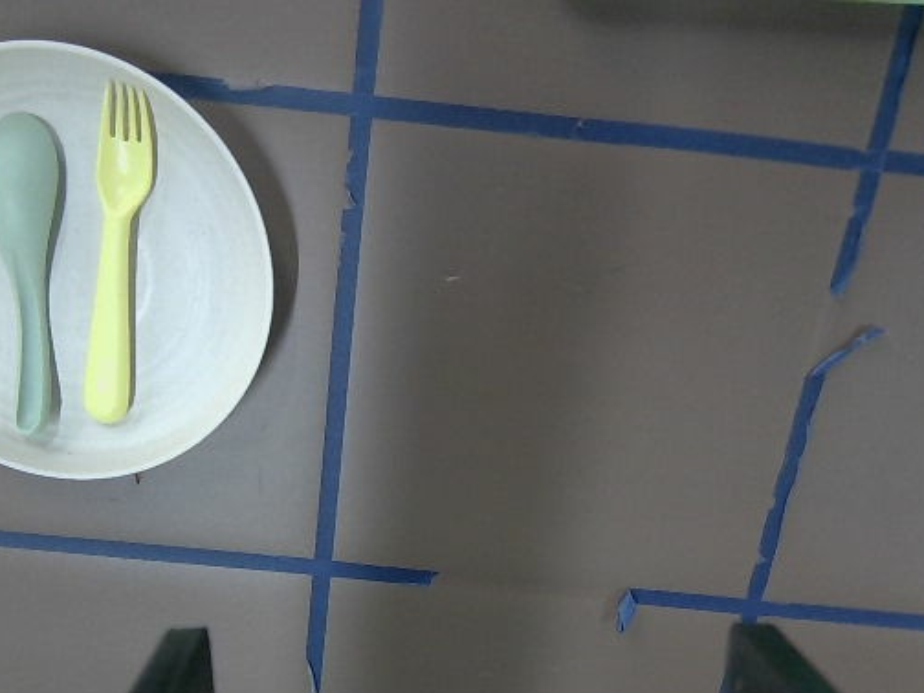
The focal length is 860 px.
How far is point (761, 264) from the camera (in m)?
0.415
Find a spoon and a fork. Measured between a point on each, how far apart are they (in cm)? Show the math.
Spoon: pixel (21, 164), depth ≈ 40.0 cm
Fork: pixel (127, 123), depth ≈ 38.8 cm
Difference in the image plane ≈ 5.5 cm
Depth difference = 40.0 − 38.8 = 1.2 cm
Distance = √(difference in the image plane² + depth difference²) = √(5.5² + 1.2²) = 5.6 cm
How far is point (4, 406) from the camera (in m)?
0.443
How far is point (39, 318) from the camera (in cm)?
42.3
